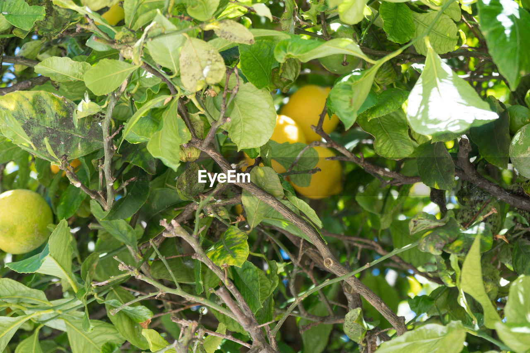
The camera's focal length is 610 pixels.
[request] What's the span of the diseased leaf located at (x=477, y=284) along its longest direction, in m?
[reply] Approx. 0.074 m.
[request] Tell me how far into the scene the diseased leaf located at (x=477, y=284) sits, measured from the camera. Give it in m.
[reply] Approx. 0.489 m.
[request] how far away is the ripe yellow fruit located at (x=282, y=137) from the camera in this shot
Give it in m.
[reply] Approx. 0.766 m.
